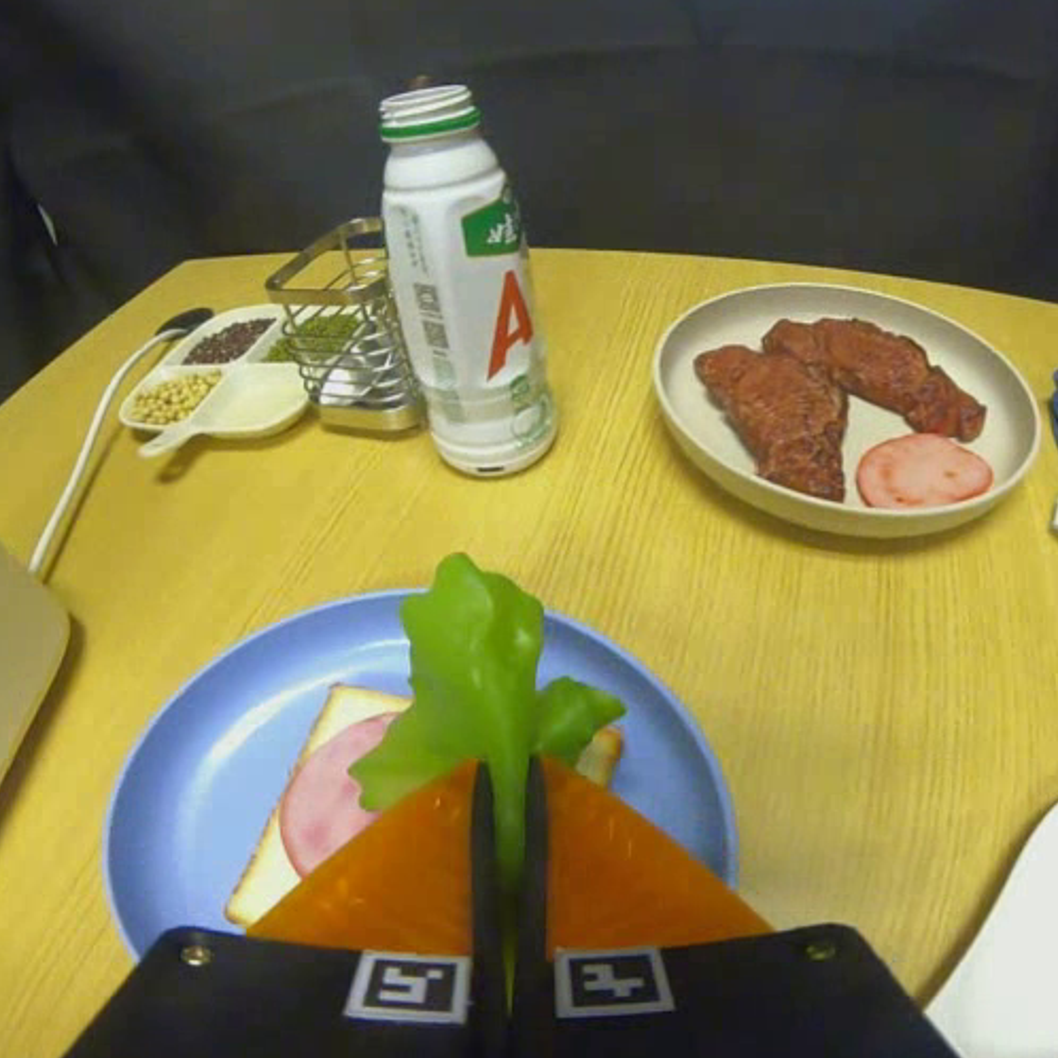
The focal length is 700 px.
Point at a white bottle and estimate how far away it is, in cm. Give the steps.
Pixel: (464, 289)
Edges: (394, 293), (526, 269)
Span in the image = √((526 − 394)² + (293 − 269)²) = 134 px
Physical span ≈ 5.6 cm
Distance = focal length × physical span ÷ span in the image = 700 × 5.6 ÷ 134 = 29.3 cm
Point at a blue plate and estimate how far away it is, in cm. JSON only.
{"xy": [188, 768], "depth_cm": 21.3}
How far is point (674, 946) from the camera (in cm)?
7.3
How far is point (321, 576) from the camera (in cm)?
31.0
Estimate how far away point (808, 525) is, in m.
0.280
